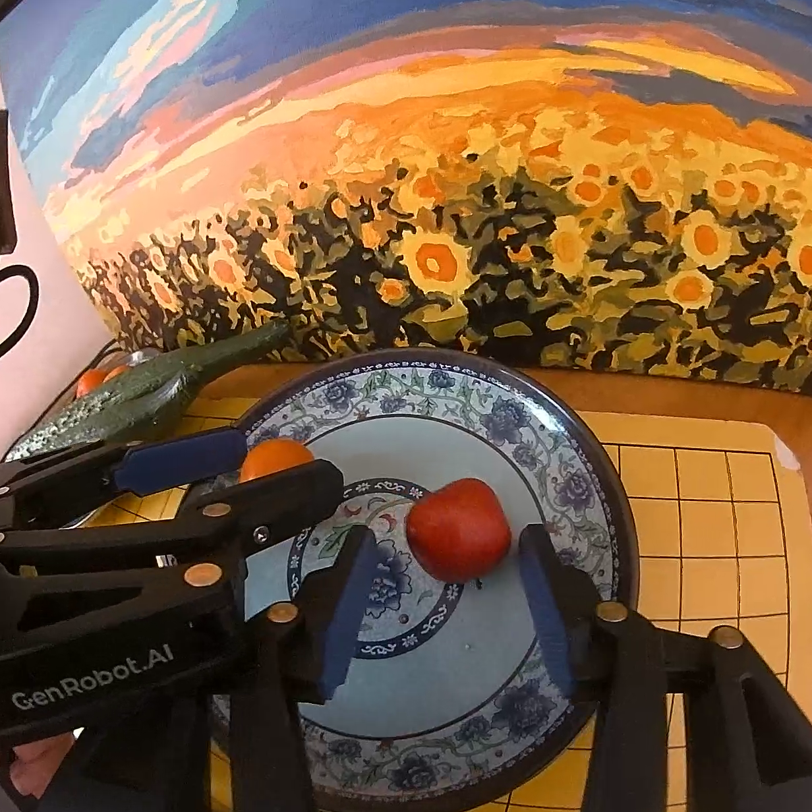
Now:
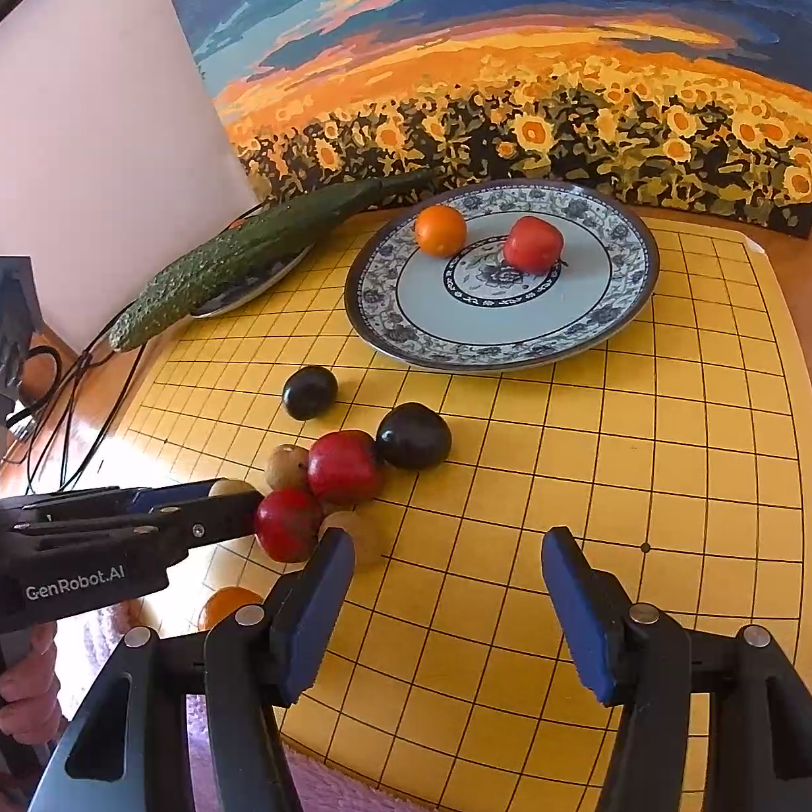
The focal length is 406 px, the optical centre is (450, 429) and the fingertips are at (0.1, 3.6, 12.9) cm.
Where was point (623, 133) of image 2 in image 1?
[598, 262]
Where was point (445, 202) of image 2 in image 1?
[298, 395]
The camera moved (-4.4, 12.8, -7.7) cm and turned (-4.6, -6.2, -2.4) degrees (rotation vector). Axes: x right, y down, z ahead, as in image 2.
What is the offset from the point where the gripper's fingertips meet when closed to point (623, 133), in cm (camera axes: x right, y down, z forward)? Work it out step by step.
In image 1: (598, 262)
Lens distortion: too large to triangulate
Depth by eye: about 19.9 cm
Right of the camera: about 11.5 cm
Down from the camera: about -19.8 cm
From the fingertips = (right, down, depth) - fingertips = (11.5, -19.8, 19.9) - (0.1, 3.6, 12.9) = (11.4, -23.4, 7.0) cm
If I closed now, would that point be between the fingertips? no
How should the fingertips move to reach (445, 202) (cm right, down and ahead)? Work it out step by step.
In image 1: (298, 395)
Lens distortion: too large to triangulate
Depth by eye: about 25.3 cm
Right of the camera: about -0.3 cm
Down from the camera: about -16.0 cm
From the fingertips = (right, down, depth) - fingertips = (-0.3, -16.0, 25.3) - (0.1, 3.6, 12.9) = (-0.4, -19.6, 12.4) cm
If I closed now, would that point be between the fingertips? no
